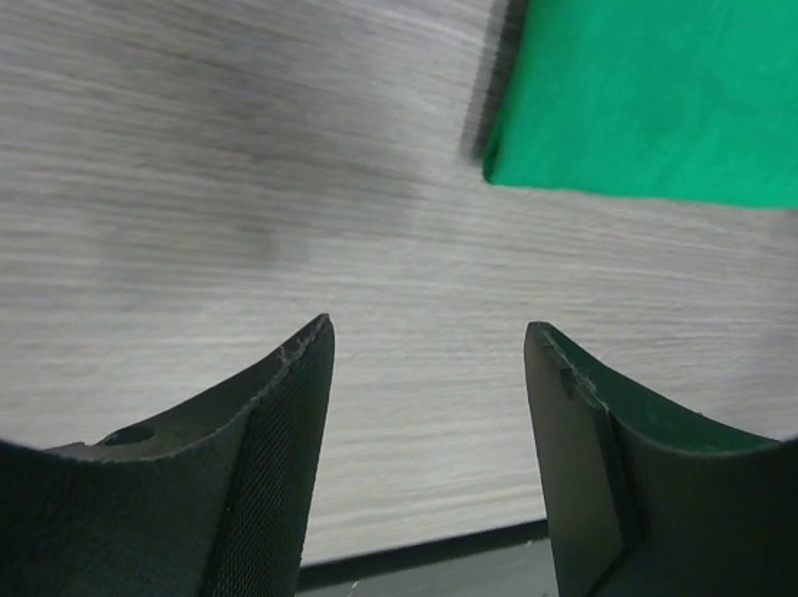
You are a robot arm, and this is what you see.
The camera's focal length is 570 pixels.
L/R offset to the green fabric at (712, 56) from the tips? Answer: Right by 0.084 metres
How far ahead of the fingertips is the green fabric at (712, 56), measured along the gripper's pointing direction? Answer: 0.073 metres
